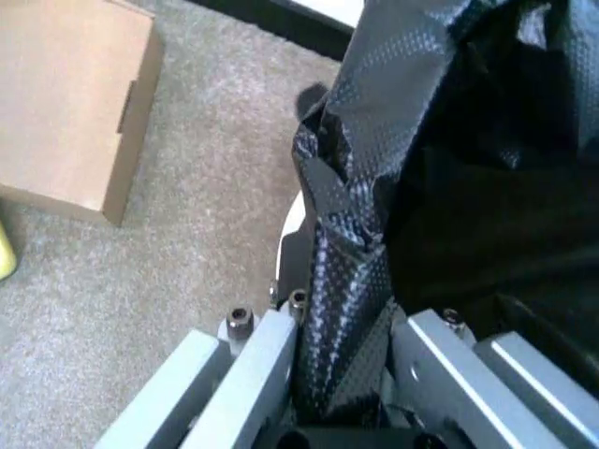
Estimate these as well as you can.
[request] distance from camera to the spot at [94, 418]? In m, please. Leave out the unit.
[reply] 0.308
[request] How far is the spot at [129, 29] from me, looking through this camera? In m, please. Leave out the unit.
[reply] 0.344
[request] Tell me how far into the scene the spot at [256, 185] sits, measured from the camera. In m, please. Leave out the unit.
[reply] 0.409
